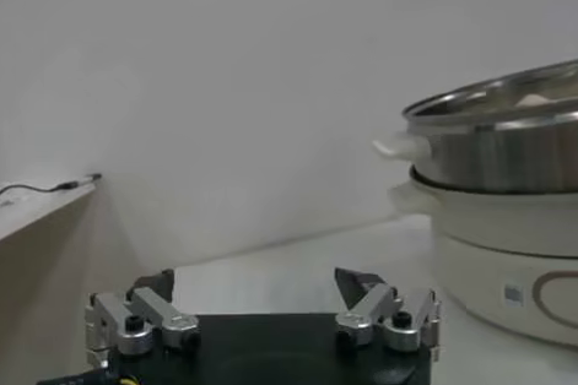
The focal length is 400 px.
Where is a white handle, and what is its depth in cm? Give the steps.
Location: (406, 147)
Edges: (373, 147), (430, 147)
Size in pixels = 430 − 373 = 57 px
Actual size ≈ 5.9 cm
Distance = focal length × actual size / size in pixels = 400 × 5.9 / 57 = 41.4 cm
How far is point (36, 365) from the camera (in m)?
0.90
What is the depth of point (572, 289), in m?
0.32
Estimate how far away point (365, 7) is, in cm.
68.0
